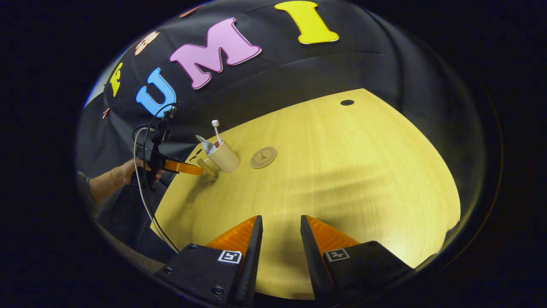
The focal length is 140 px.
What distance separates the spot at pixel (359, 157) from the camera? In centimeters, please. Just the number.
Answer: 24.9
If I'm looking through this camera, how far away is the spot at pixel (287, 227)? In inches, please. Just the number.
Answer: 8.5
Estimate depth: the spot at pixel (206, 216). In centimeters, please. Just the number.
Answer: 33.3
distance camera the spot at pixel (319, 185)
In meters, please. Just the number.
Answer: 0.253
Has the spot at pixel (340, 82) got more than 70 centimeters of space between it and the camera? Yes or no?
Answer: no
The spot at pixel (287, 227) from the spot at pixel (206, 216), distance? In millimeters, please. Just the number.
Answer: 257
